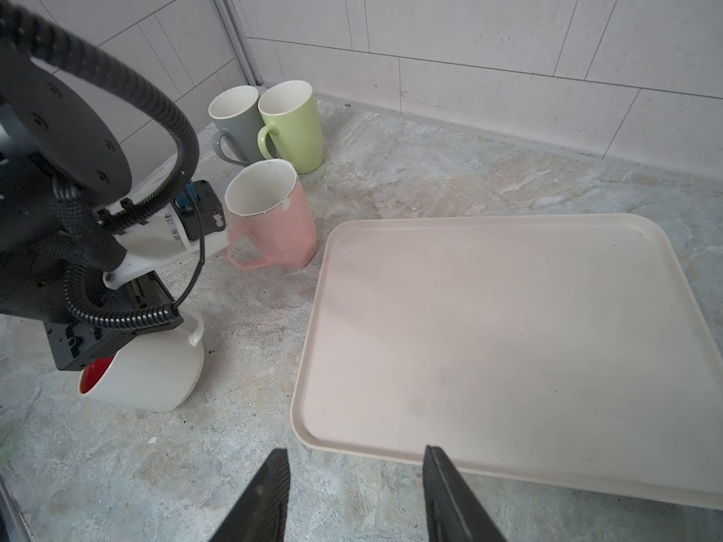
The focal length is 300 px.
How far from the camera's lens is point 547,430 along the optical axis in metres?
0.271

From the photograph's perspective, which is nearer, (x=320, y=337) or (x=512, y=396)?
(x=512, y=396)

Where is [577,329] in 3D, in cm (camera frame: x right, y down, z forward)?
(22.3, 5.8, 31.5)

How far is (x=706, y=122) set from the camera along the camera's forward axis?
0.369m

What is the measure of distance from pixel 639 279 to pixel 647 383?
11.2cm

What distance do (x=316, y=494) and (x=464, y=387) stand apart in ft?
0.560

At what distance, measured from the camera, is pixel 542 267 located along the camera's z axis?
14.24 inches

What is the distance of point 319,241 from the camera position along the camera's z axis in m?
0.448

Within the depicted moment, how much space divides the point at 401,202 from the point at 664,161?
343 millimetres

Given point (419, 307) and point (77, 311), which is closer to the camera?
point (77, 311)

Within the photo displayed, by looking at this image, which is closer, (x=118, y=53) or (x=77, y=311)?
(x=77, y=311)

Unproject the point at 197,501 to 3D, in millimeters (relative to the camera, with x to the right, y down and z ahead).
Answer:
(-162, 213, 287)

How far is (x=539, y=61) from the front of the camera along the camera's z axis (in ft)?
1.363

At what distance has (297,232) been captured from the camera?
366mm

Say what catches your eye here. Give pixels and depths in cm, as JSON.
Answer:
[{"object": "pink mug", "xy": [273, 216], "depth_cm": 33.2}, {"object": "beige tray", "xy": [523, 329], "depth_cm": 32.5}]

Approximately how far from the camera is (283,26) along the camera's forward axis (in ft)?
1.941

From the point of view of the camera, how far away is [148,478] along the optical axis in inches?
12.06

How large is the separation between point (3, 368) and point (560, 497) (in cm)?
70.7
